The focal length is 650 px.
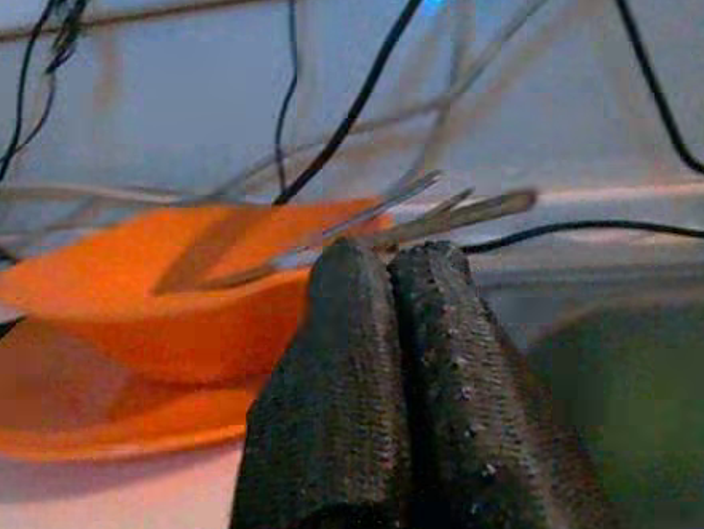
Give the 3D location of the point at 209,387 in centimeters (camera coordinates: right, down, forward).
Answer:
(-6.5, 5.5, 29.7)

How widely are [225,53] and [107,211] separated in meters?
0.162

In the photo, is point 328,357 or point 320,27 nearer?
point 328,357

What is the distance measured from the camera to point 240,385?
296mm

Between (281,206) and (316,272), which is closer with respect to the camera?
(316,272)

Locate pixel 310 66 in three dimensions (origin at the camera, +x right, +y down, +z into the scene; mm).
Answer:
(-30, -140, 445)

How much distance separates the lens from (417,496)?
6.5 centimetres

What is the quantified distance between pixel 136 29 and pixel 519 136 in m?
0.292

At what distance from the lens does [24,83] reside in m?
0.490

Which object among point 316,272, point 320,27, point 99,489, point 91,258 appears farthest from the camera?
point 320,27

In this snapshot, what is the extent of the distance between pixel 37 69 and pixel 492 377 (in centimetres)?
52.5

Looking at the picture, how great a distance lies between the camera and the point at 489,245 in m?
0.453

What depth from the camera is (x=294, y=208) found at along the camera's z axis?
1.301 feet

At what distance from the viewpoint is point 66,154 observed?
511 millimetres

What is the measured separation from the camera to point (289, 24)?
436 millimetres

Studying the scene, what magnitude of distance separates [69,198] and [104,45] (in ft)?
0.421

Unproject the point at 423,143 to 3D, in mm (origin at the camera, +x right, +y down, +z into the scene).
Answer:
(51, -87, 453)

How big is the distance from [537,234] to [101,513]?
1.075 feet

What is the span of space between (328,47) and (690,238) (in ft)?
0.902

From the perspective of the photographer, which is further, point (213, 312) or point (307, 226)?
point (307, 226)

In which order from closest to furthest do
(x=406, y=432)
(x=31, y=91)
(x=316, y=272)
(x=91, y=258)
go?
(x=406, y=432) → (x=316, y=272) → (x=91, y=258) → (x=31, y=91)

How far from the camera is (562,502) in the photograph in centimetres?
5.8

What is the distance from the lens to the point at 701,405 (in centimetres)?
37.0
